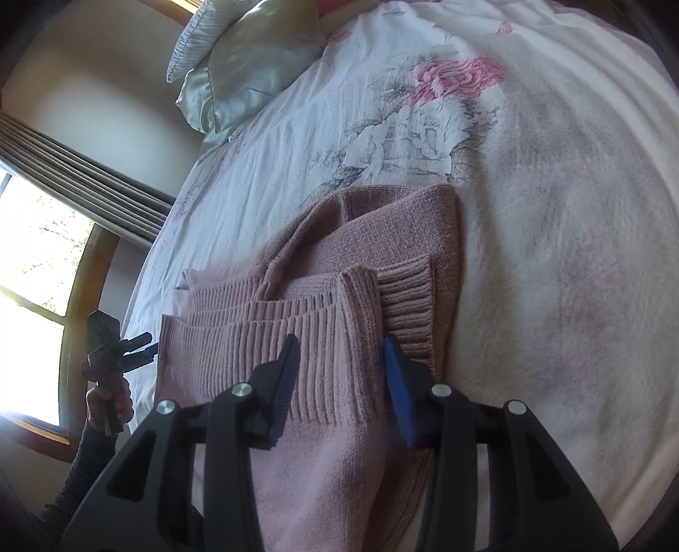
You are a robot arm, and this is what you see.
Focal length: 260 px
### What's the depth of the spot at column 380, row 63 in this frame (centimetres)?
29.7 centimetres

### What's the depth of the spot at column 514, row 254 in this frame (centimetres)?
12.4 centimetres

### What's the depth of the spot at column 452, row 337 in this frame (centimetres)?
13.5 centimetres

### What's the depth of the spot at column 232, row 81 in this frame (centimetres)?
58.1 centimetres

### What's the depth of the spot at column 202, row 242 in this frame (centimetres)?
47.1 centimetres

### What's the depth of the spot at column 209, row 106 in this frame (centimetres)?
71.5 centimetres

